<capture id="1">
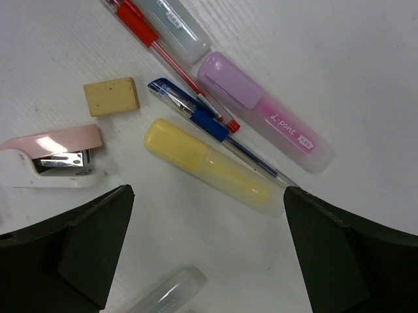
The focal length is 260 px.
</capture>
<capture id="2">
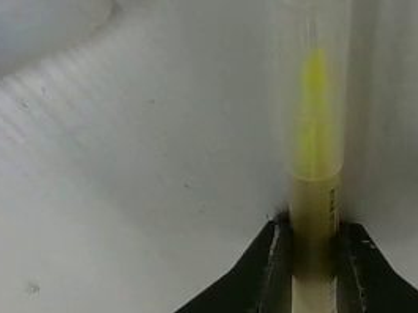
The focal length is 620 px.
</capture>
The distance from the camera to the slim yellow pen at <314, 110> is 11.8 cm.
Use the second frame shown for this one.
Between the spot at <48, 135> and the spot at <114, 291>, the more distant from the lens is the spot at <114, 291>.
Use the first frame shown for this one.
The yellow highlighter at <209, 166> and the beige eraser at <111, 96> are 8.1 cm apart.
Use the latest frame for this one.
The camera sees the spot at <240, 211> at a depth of 14.4 cm.
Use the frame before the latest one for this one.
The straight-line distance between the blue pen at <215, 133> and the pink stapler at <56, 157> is 10.8 cm.
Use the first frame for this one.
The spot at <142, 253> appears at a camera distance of 20.7 cm.
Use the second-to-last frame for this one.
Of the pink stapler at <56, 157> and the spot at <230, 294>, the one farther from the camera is the spot at <230, 294>.
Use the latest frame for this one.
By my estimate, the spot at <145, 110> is 12.8 cm from the camera.
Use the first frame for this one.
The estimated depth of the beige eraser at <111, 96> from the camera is 17.1 cm.
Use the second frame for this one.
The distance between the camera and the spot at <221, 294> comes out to 9.7 cm.
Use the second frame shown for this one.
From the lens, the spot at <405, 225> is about 13.9 cm away.
